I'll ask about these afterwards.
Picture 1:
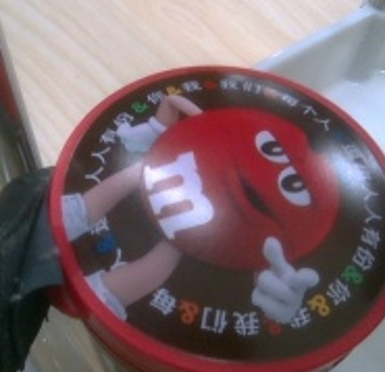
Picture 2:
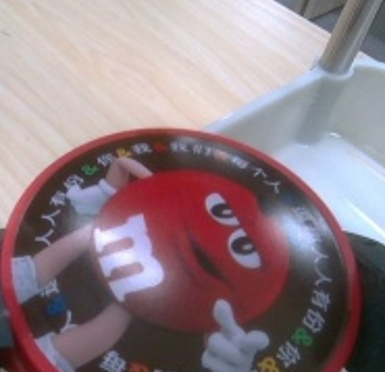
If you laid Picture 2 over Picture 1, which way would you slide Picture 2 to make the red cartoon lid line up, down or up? Up
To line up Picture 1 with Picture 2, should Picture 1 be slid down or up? Down
